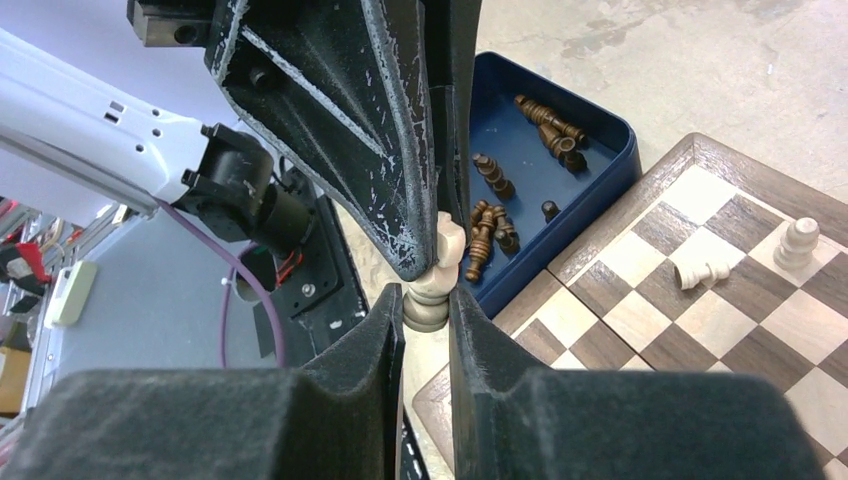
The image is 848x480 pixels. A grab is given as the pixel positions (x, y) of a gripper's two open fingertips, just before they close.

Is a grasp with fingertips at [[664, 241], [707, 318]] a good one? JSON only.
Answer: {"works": true}

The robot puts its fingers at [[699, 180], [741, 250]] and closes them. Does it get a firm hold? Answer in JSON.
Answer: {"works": false, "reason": "misses"}

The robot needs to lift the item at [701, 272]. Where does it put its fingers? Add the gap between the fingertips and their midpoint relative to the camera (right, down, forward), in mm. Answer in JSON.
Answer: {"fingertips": [[672, 242], [705, 314]], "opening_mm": 49, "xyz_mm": [158, 18, 266]}

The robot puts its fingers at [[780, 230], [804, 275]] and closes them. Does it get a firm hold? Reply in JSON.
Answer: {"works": true}

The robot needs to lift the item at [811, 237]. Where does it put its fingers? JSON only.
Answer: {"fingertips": [[784, 225], [803, 281]]}

